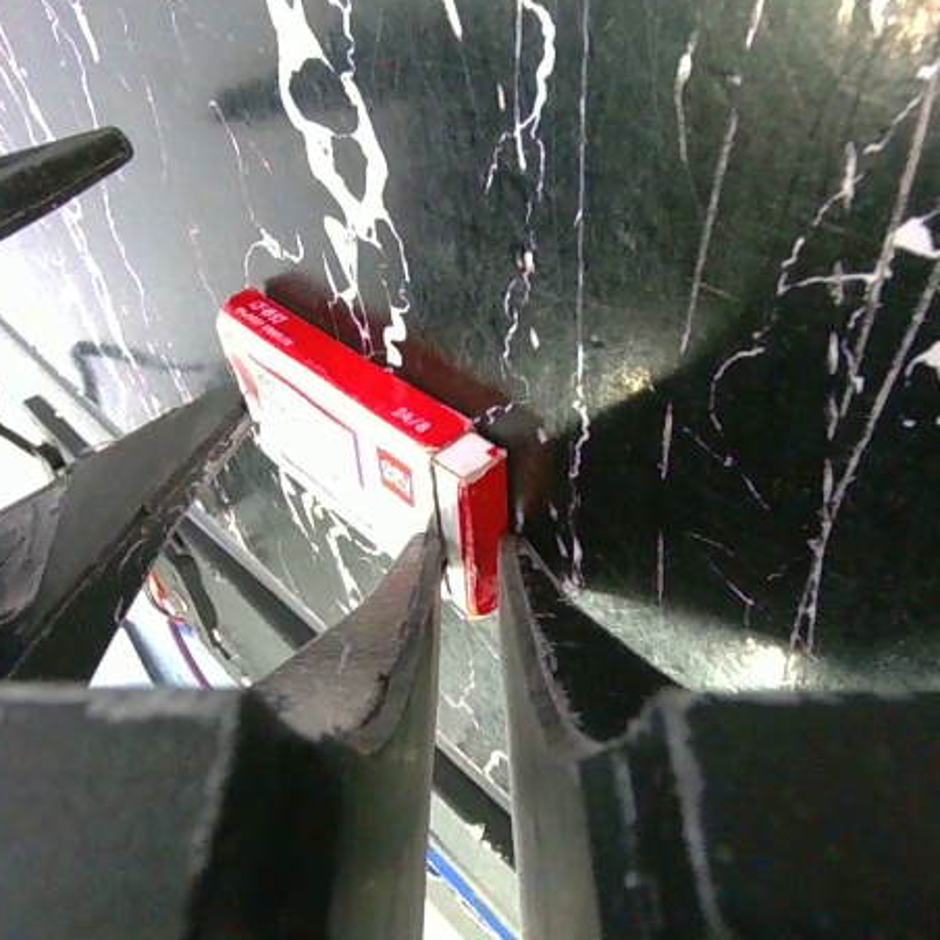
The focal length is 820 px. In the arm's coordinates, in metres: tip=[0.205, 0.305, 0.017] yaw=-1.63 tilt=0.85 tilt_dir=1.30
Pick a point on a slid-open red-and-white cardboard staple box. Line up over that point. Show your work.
Slid-open red-and-white cardboard staple box: pixel (387, 456)
Going straight down, the gripper lands at: (472, 555)
Gap right in the picture ≈ -0.015 m
Gap up in the picture ≈ 0.018 m
Picture right, in the arm's axes = (cos(yaw), sin(yaw)) = (cos(-1.63), sin(-1.63)) = (-0.059, -0.998)
Picture up, in the arm's axes = (-sin(yaw), cos(yaw)) = (0.998, -0.059)
Move = gap right × picture right + gap up × picture up = -0.015 × (-0.059, -0.998) + 0.018 × (0.998, -0.059) = (0.019, 0.014) m
New position = tip + move = (0.205, 0.305) + (0.019, 0.014) = (0.224, 0.319) m
Distance to move = √(0.019² + 0.014²) = 0.024 m
Lined up before moving (within 0.02 m)? 0.024 ≥ 0.02, so no
